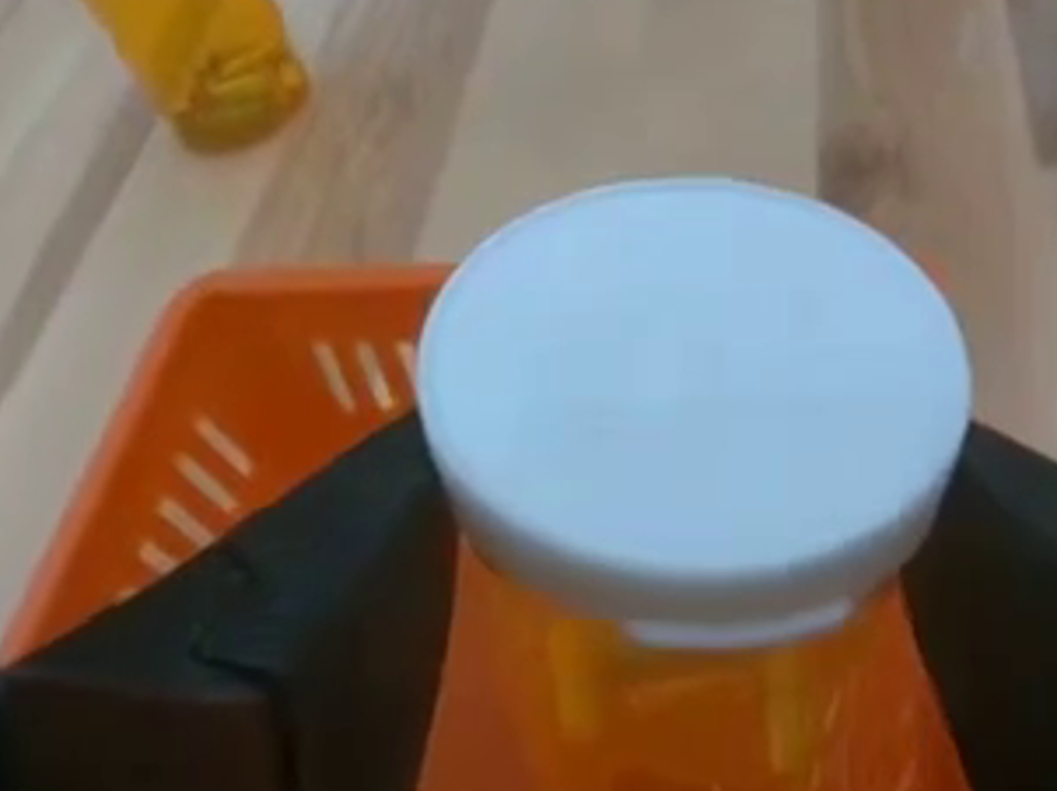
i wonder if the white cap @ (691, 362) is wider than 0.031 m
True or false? True.
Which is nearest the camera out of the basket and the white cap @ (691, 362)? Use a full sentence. Between the basket and the white cap @ (691, 362), the one more in the foreground is the white cap.
